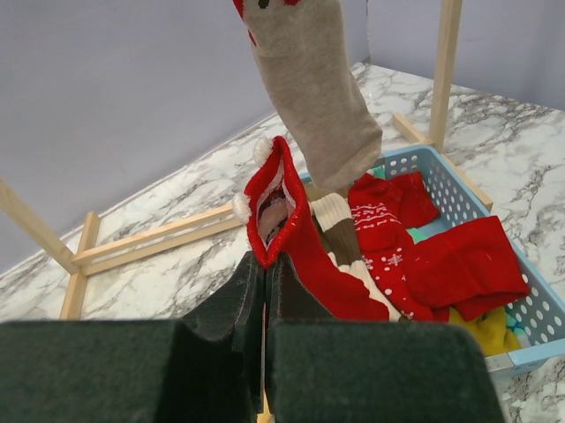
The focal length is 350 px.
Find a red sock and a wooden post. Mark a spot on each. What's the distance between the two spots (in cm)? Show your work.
Red sock: pixel (465, 269), depth ≈ 33.8 cm
Wooden post: pixel (450, 19), depth ≈ 41.2 cm
Difference across the image ≈ 29.0 cm
Depth difference = 41.2 - 33.8 = 7.4 cm
Straight-line distance = √(difference across the image² + depth difference²) = √(29.0² + 7.4²) = 29.9 cm
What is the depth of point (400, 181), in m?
0.485
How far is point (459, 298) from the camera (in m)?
0.335
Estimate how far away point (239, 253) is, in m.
0.513
